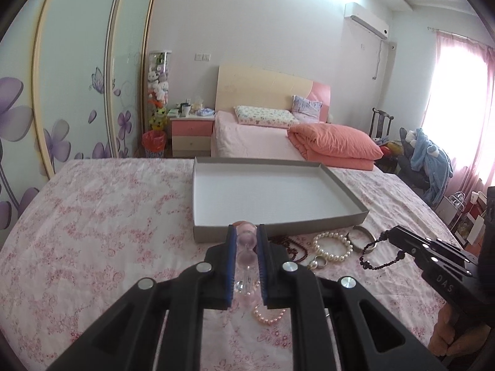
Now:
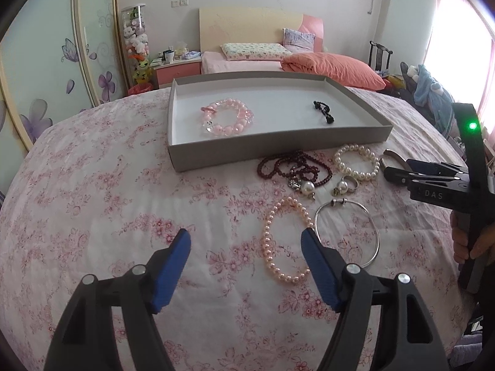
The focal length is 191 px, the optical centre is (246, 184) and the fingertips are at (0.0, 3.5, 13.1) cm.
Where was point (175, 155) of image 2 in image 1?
[197, 232]
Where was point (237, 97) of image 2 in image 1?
[245, 182]
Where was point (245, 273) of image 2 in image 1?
[237, 315]
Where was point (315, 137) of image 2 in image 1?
[298, 227]
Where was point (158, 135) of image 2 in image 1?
[181, 207]
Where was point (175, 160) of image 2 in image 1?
[196, 235]
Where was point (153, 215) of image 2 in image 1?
[177, 270]
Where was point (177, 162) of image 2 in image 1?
[198, 236]
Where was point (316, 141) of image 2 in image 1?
[299, 230]
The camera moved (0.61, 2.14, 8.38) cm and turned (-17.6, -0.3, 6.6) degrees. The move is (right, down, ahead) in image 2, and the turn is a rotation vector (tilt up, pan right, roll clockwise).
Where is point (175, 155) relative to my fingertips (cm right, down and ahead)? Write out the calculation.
In image 1: (197, 232)
Lens distortion: too large to triangulate
Depth ≈ 16.6 cm
Right of the camera ≈ -6.6 cm
Down from the camera ≈ -2.6 cm
From the fingertips = (right, down, depth) − fingertips = (-6.6, -2.6, 16.6) − (0.0, 3.5, 13.1) = (-6.6, -6.1, 3.5) cm
If I closed now, would that point be between the fingertips? no
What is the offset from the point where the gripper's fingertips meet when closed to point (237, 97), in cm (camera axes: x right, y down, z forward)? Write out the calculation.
In image 1: (245, 182)
Lens distortion: too large to triangulate
Depth ≈ 29.7 cm
Right of the camera ≈ -1.6 cm
Down from the camera ≈ -14.6 cm
From the fingertips = (right, down, depth) − fingertips = (-1.6, -14.6, 29.7) − (0.0, 3.5, 13.1) = (-1.6, -18.1, 16.6) cm
If I closed now, would that point be between the fingertips? no
